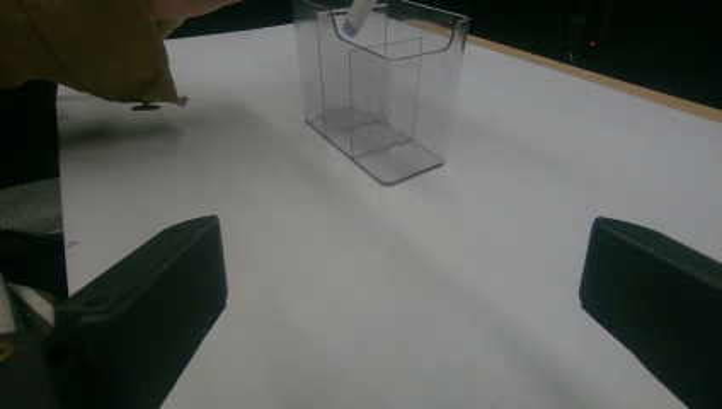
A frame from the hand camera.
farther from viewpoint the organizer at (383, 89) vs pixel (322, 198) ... Pixel (322, 198).
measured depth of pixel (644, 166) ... 282 mm.
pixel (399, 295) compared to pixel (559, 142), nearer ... Pixel (399, 295).
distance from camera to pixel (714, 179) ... 269 mm.
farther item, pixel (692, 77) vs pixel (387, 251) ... Pixel (692, 77).
